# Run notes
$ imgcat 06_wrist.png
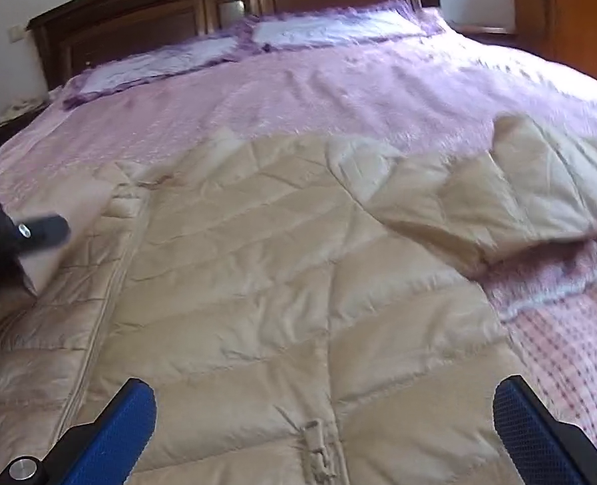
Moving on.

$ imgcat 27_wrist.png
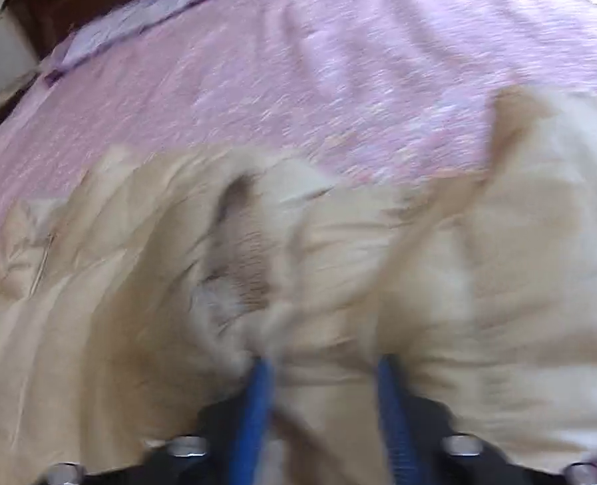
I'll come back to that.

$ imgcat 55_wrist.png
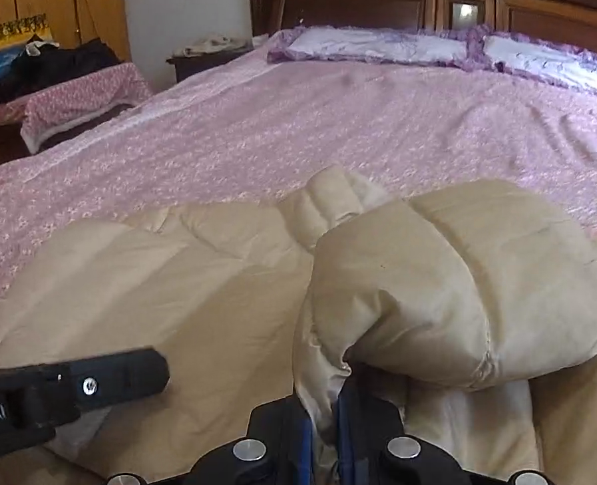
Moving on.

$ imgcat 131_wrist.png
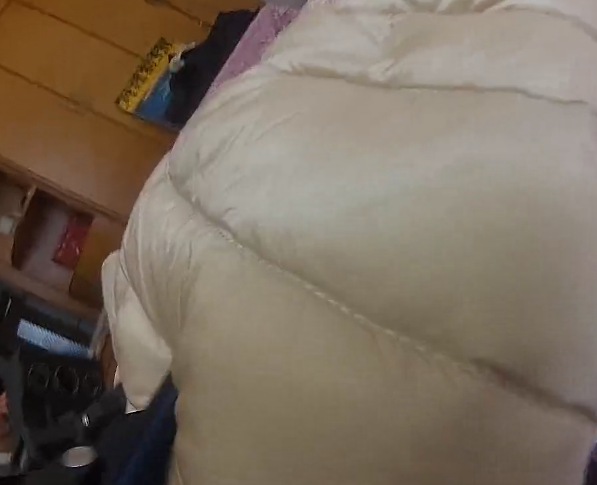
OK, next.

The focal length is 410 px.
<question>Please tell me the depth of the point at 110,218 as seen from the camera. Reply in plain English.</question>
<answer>From the lens, the point at 110,218 is about 1.74 meters away.</answer>
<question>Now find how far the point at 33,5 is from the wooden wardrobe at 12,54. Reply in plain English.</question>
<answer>The distance from the wooden wardrobe at 12,54 to the point at 33,5 is 0.31 meters.</answer>
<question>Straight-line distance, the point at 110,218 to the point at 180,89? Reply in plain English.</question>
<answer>The straight-line distance between the point at 110,218 and the point at 180,89 is 0.65 meters.</answer>
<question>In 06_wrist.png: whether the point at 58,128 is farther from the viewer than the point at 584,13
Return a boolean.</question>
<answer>false</answer>
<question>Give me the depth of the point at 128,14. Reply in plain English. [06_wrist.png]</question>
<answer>The depth of the point at 128,14 is 1.63 meters.</answer>
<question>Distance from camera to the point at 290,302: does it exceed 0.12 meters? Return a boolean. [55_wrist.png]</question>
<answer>true</answer>
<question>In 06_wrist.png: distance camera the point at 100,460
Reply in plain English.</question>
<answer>The distance from the camera to the point at 100,460 comes out to 0.07 meters.</answer>
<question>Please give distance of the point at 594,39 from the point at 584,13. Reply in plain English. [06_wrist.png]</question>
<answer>The distance from the point at 594,39 to the point at 584,13 is 0.14 meters.</answer>
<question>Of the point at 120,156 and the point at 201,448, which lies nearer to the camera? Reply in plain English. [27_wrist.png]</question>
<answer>Out of the point at 120,156 and the point at 201,448, closest to the camera is the point at 201,448.</answer>
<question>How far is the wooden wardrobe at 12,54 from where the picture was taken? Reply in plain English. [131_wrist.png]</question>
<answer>Measured from the camera, the wooden wardrobe at 12,54 is 1.49 meters away.</answer>
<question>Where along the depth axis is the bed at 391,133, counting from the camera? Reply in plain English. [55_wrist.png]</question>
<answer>In camera coordinates, the bed at 391,133 has a depth of 0.57 meters.</answer>
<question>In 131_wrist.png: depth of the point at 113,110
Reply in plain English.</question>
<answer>The camera sees the point at 113,110 at a depth of 1.72 meters.</answer>
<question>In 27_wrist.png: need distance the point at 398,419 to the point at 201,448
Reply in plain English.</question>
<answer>The segment joining the point at 398,419 and the point at 201,448 has a length of 0.04 meters.</answer>
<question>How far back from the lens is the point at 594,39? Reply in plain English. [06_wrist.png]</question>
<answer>The point at 594,39 appears at a camera distance of 1.36 meters.</answer>
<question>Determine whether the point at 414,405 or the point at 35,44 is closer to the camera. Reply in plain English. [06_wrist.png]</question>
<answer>Comparing the point at 414,405 with the point at 35,44, the nearer to the camera is the point at 414,405.</answer>
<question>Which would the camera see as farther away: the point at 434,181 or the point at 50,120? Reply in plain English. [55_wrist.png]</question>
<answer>For the point at 434,181 versus the point at 50,120, the deeper object is the point at 50,120.</answer>
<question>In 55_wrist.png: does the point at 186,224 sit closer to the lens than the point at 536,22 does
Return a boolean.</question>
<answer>true</answer>
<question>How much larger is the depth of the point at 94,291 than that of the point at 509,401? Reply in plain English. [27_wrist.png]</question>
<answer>Depth-wise, the point at 94,291 exceeds the point at 509,401 by 0.12 meters.</answer>
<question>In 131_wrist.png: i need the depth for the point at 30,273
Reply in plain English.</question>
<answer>The image puts the point at 30,273 at a depth of 1.72 meters.</answer>
